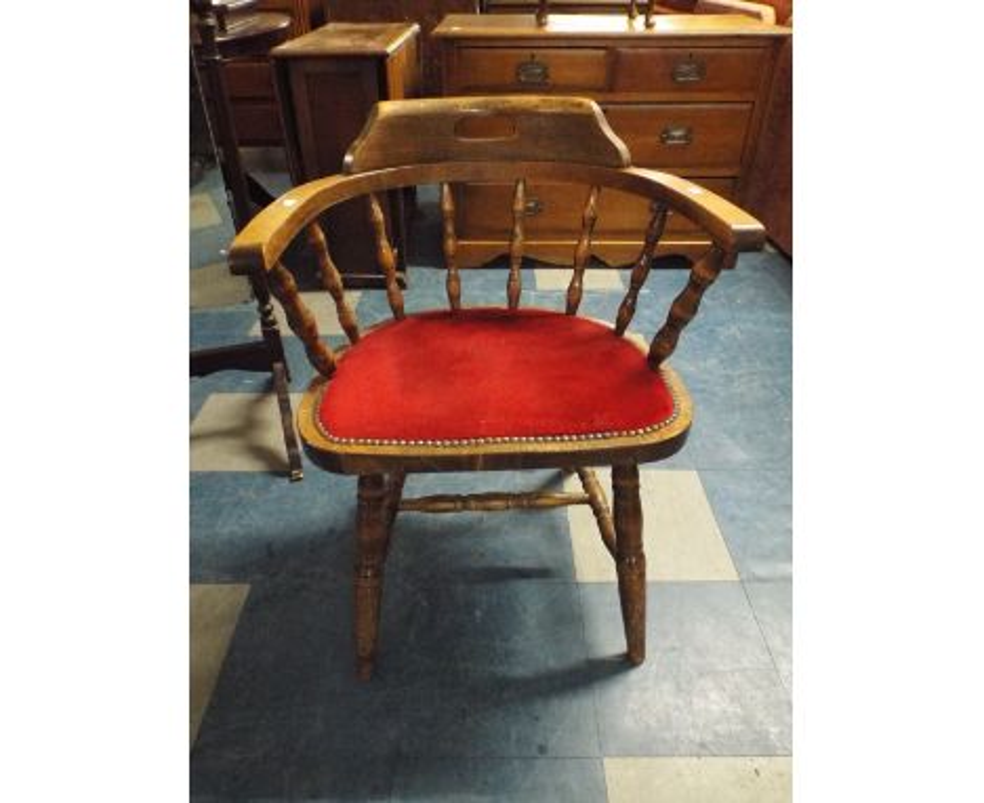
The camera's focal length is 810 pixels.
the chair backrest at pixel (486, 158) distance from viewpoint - 111.0 cm
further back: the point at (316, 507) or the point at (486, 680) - The point at (316, 507)
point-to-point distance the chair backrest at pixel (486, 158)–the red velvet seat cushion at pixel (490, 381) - 33.2 cm
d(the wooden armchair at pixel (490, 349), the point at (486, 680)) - 46.2 cm
